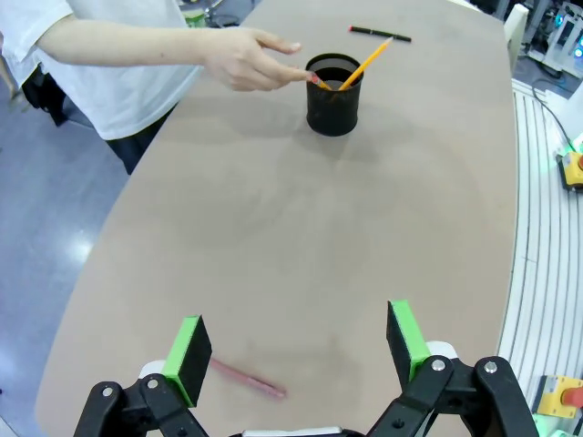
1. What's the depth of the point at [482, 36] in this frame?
59.6 centimeters
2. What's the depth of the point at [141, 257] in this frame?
44.6 centimeters
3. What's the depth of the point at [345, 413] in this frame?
34.9 centimeters
